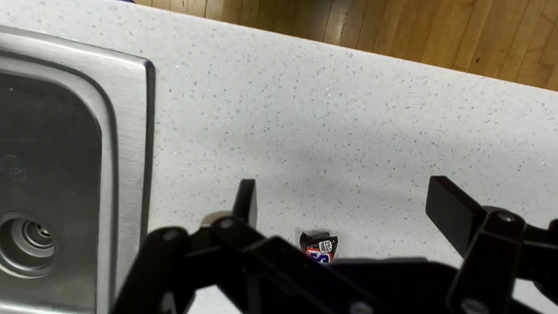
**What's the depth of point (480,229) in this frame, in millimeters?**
Around 109 mm.

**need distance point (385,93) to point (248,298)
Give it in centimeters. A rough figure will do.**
~24 cm

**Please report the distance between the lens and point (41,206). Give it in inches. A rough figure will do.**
About 13 in.

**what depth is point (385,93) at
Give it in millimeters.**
The camera is 292 mm from point (385,93).

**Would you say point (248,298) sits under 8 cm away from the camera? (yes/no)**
No

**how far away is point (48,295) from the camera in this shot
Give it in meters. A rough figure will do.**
I'd estimate 0.37 m.

